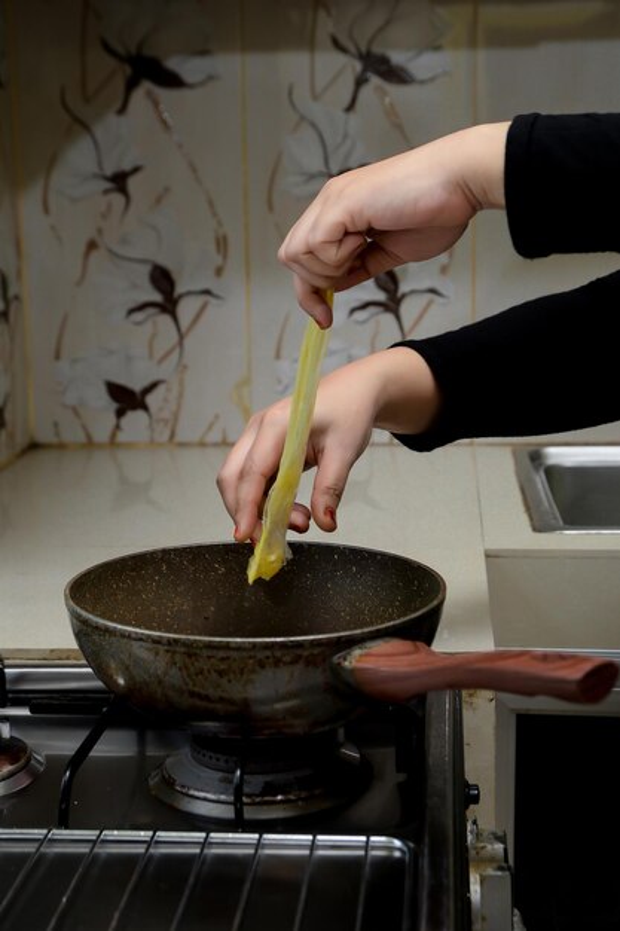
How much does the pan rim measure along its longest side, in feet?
0.9 ft.
